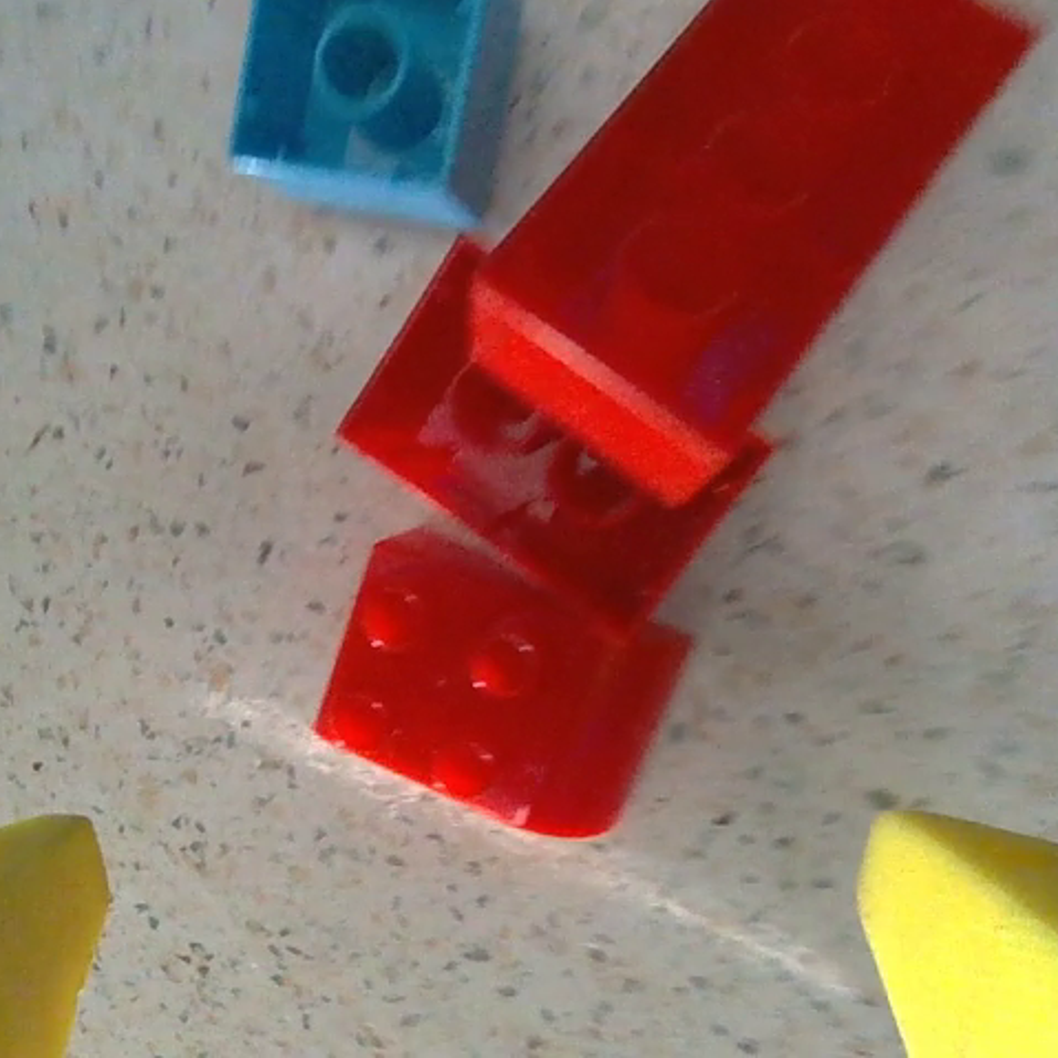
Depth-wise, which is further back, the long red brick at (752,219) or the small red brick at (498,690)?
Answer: small red brick
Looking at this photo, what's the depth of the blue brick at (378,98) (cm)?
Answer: 11.2
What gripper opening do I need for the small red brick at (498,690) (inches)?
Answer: 1.3
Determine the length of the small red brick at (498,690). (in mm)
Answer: 47
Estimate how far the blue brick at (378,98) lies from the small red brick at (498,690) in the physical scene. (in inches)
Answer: 3.2
